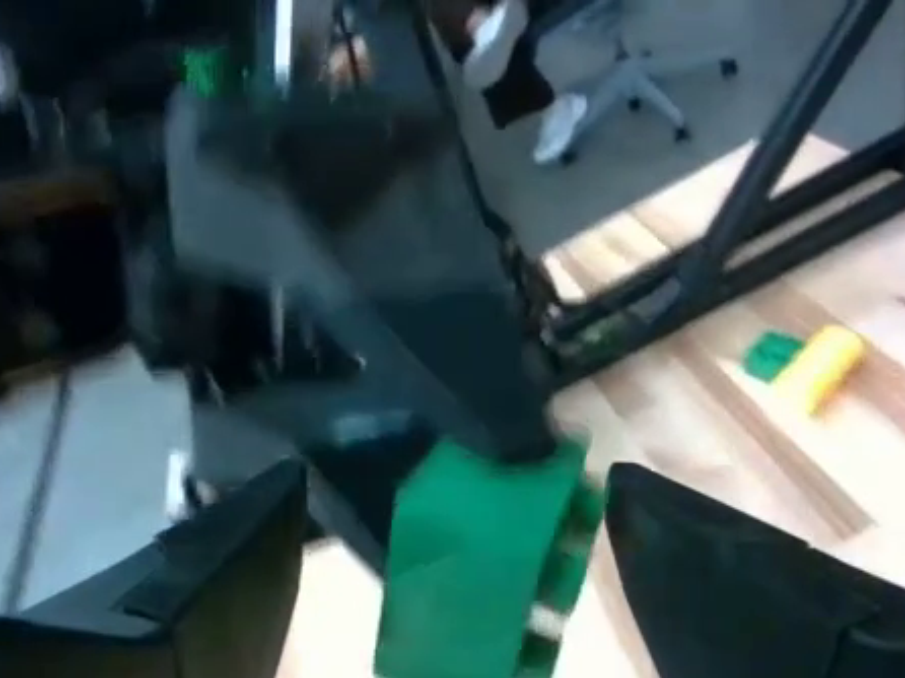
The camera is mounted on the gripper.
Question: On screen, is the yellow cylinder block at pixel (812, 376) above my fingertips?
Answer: yes

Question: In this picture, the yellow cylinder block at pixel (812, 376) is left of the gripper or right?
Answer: right

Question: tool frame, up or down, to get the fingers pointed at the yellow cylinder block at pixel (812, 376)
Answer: down

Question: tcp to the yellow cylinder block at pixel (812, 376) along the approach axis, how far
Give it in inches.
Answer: about 12.8 inches

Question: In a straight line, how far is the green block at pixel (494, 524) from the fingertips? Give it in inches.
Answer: about 0.9 inches

